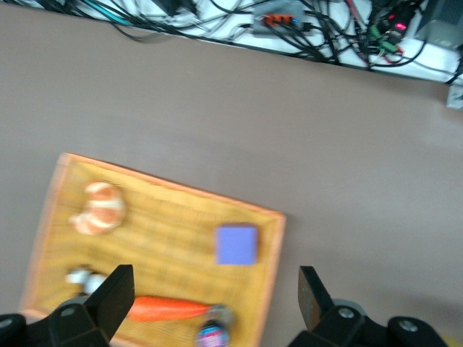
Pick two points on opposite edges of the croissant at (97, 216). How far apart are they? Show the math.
Physical size ≈ 9.7 cm
Edge pixels: (89, 234), (113, 185)
Size in the image = √((113 - 89)² + (234 - 185)²) = 55 px
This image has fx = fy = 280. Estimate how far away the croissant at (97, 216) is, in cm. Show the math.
Distance from the camera = focal length · physical size / size in the image = 280 · 9.7 / 55 = 49.4 cm
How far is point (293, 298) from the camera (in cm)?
50.9
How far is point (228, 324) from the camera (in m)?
0.489
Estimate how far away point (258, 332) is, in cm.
44.6
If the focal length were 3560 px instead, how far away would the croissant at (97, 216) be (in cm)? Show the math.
Distance from the camera = focal length · physical size / size in the image = 3560 · 9.7 / 55 = 627.9 cm
